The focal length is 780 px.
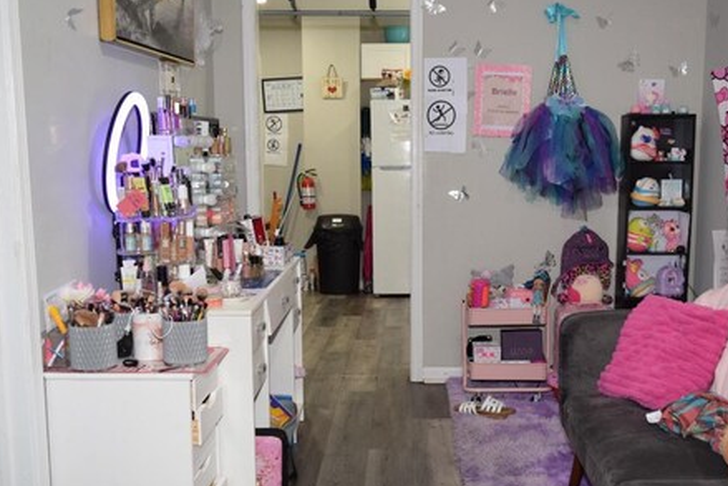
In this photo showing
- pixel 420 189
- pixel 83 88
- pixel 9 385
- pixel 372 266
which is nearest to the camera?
pixel 9 385

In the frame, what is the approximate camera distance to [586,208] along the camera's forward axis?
4.13 metres

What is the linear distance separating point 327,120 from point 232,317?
15.3ft

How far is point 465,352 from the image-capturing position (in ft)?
13.2

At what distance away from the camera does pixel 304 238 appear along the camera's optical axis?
280 inches

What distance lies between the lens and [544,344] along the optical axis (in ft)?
13.2

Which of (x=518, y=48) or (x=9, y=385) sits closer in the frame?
(x=9, y=385)

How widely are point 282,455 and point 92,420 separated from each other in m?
0.79

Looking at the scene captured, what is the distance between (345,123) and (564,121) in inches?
129

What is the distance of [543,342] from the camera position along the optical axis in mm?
4019

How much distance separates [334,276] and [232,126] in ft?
9.04

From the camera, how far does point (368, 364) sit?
4660mm

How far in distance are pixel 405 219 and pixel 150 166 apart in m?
3.91

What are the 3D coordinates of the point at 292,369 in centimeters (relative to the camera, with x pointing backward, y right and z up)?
(-353, -32, -57)

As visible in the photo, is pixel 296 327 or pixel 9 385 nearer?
pixel 9 385

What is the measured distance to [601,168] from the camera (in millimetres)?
3938

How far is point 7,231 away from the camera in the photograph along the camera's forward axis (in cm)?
207

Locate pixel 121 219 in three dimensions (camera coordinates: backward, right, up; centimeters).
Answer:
(-261, -79, 7)

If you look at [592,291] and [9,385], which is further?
[592,291]

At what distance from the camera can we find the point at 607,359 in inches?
108

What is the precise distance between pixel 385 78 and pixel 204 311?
4.60 meters

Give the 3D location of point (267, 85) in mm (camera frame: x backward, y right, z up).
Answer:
(-6954, -840, 1383)

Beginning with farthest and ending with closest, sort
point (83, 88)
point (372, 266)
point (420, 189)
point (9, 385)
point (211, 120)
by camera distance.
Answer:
point (372, 266)
point (420, 189)
point (211, 120)
point (83, 88)
point (9, 385)
